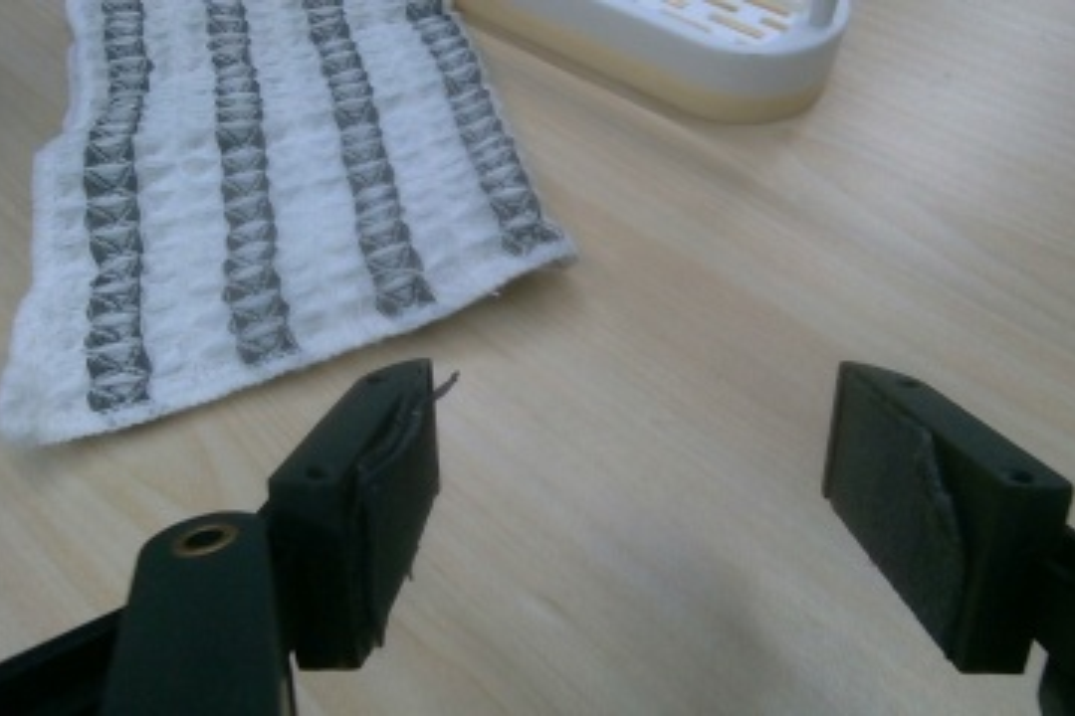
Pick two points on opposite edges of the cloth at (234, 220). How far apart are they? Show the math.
Real size ≈ 14.4 cm
Edge pixels: (34, 220), (550, 220)
Size in pixels = 550 - 34 = 516 px
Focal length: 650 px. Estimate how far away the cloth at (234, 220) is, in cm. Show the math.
Distance = focal length × real size / size in pixels = 650 × 14.4 / 516 = 18.1 cm
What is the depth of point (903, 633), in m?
0.12
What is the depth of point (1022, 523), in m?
0.07
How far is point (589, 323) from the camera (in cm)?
16.8
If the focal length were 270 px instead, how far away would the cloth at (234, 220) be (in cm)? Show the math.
Distance = focal length × real size / size in pixels = 270 × 14.4 / 516 = 7.5 cm
